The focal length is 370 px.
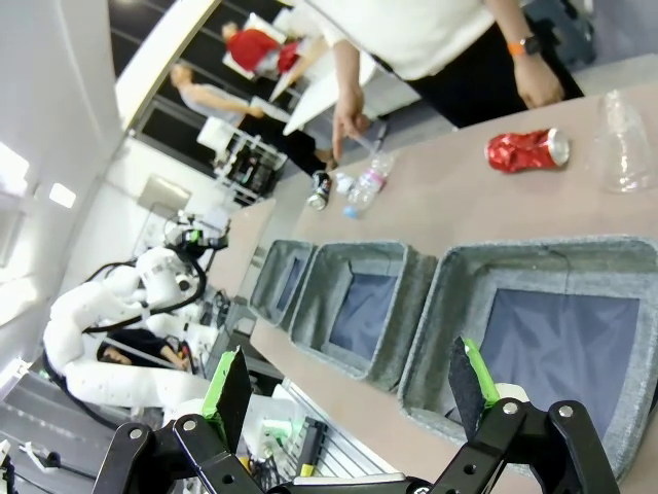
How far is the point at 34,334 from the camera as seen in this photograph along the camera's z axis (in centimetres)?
428.7

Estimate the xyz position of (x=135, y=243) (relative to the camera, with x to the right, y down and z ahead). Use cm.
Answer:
(-325.4, -21.3, 584.8)

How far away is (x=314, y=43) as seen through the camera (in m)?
2.669

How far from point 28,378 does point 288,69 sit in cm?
490.2

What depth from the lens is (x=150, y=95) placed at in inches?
228.83

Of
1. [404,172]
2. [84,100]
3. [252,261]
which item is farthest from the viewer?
[84,100]

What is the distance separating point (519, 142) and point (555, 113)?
3.94 inches

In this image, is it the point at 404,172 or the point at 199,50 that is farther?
the point at 199,50

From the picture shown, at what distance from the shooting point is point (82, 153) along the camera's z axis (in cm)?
400.8

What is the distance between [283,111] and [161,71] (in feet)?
9.192

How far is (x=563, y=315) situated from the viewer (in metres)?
0.360

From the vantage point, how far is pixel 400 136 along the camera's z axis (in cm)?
286.7

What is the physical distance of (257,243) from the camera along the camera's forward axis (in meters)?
2.050

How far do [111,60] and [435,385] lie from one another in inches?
174.22

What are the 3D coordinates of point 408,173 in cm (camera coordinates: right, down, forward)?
(17.7, -17.7, 78.1)

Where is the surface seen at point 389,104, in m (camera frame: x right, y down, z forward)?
(0.522, -1.253, 2.912)

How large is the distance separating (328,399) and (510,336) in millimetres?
394

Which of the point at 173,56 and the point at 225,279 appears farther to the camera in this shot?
the point at 173,56

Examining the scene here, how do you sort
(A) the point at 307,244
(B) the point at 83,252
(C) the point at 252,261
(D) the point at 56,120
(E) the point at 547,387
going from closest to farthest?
(E) the point at 547,387, (A) the point at 307,244, (C) the point at 252,261, (D) the point at 56,120, (B) the point at 83,252

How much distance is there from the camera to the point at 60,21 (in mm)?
1762

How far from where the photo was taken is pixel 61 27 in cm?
183.5

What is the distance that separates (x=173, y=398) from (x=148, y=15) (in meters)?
7.021

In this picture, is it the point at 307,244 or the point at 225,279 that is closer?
the point at 307,244
